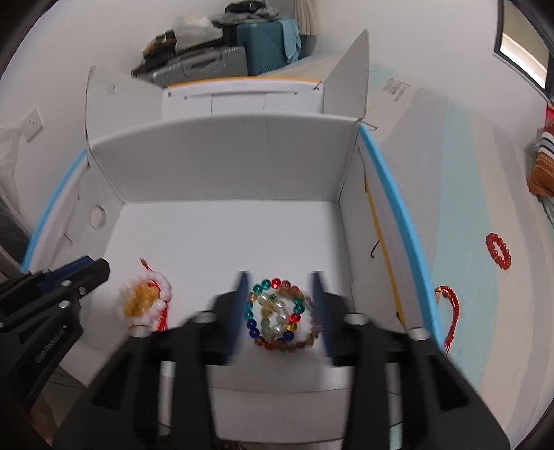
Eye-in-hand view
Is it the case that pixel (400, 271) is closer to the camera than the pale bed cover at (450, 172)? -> yes
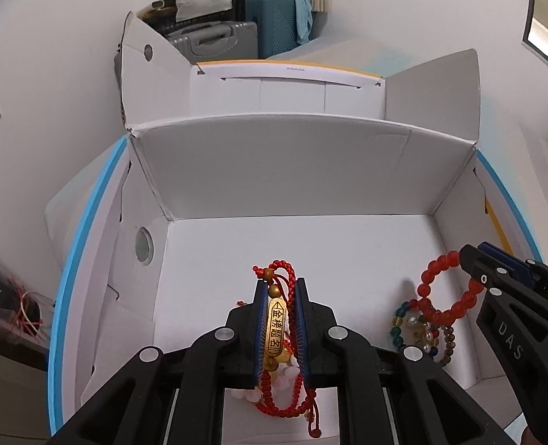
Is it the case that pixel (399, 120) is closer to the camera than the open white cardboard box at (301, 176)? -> no
